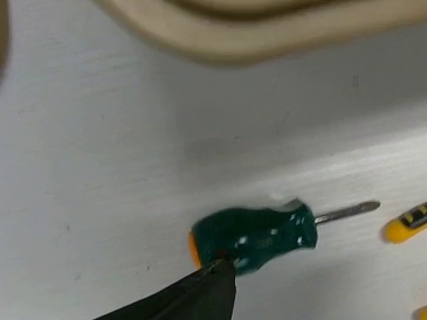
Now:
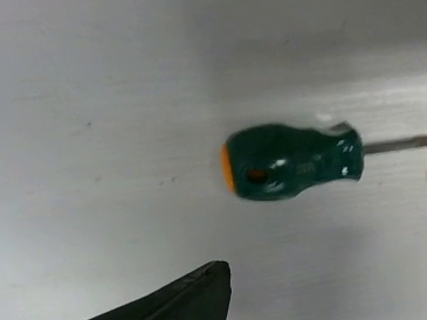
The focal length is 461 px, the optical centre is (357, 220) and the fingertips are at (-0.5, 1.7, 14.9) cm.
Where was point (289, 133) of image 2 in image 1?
[247, 214]
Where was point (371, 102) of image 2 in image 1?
[318, 178]
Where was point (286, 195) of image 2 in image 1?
[249, 269]
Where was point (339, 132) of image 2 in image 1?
[292, 208]
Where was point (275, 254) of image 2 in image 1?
out of view
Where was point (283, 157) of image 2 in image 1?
[244, 235]
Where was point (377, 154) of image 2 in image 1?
[329, 223]
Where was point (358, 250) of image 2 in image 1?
[327, 311]
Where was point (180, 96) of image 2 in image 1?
[150, 193]
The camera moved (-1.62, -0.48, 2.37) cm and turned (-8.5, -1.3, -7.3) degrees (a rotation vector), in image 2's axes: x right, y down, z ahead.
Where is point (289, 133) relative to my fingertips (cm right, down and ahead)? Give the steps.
In image 1: (247, 214)
Lens distortion: small
Corrected for the turn = (247, 214) rotated by (8.5, 1.3, 7.3) degrees = (262, 132)
Disparity in x = 262 - 289 = -27 px
Pixels from centre = 262 - 357 = -95 px
Depth = (focal length * move right - pixels from centre * move ahead) / disparity = (461 * (-1.62) - (-95) * 2.37) / (-27) = (-746.82 - (-225.15)) / (-27) = -521.67 / (-27) = 19.3 cm
Right of the camera = (x - centre x) * depth / focal length = (289 - 357) * 19.3 / 461 = -2.8 cm
Down from the camera = (y - centre y) * depth / focal length = (133 - 220) * 19.3 / 461 = -3.6 cm
From the fingertips = (right, down, depth) - fingertips = (-2.8, -3.6, 19.3) - (-0.5, 1.7, 14.9) = (-2.3, -5.3, 4.4) cm
Between the fingers? no
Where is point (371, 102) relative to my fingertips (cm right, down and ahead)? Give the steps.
In image 1: (318, 178)
Lens distortion: small
Corrected for the turn = (318, 178) rotated by (8.5, 1.3, 7.3) degrees = (338, 104)
Disparity in x = 338 - 371 = -33 px
Pixels from centre = 338 - 357 = -19 px
Depth = (focal length * move right - pixels from centre * move ahead) / disparity = (461 * (-1.62) - (-19) * 2.37) / (-33) = (-746.82 - (-45.03)) / (-33) = -701.79 / (-33) = 21.3 cm
Right of the camera = (x - centre x) * depth / focal length = (371 - 357) * 21.3 / 461 = 0.6 cm
Down from the camera = (y - centre y) * depth / focal length = (102 - 220) * 21.3 / 461 = -5.5 cm
From the fingertips = (right, down, depth) - fingertips = (0.6, -5.5, 21.3) - (-0.5, 1.7, 14.9) = (1.1, -7.2, 6.4) cm
Between the fingers? no
